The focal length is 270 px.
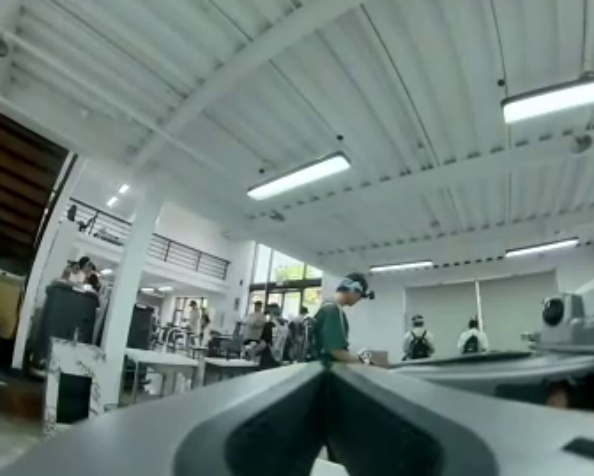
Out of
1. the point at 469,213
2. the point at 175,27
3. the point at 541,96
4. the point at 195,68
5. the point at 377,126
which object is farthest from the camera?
the point at 469,213

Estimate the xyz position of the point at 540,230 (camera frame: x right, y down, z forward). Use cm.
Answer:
(350.5, -8.6, 295.3)

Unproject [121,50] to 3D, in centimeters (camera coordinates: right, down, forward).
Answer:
(-132.1, -135.2, 153.5)

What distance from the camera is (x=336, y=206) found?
3143 mm

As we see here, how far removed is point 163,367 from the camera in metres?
2.50

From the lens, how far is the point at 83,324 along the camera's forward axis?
7.609ft

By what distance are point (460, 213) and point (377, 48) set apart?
8.414 ft

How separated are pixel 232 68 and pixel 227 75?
0.206 ft

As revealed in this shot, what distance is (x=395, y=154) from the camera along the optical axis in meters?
2.33

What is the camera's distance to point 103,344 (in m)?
2.25

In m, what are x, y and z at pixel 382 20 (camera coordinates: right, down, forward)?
(0.475, -1.281, 1.238)

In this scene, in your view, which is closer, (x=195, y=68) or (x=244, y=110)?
(x=195, y=68)

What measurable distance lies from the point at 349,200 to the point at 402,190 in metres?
0.64

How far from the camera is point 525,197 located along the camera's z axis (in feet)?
8.41

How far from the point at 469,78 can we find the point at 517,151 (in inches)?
38.50

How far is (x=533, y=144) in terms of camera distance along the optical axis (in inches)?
70.41

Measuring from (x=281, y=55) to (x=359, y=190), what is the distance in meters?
1.73

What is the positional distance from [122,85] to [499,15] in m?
2.76

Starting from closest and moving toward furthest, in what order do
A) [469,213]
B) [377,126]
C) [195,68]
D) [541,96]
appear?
[541,96] < [195,68] < [377,126] < [469,213]

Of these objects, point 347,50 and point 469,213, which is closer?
point 347,50

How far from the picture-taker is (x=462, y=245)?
3.66m

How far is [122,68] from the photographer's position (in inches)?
66.55

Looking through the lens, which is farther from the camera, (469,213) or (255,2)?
(469,213)
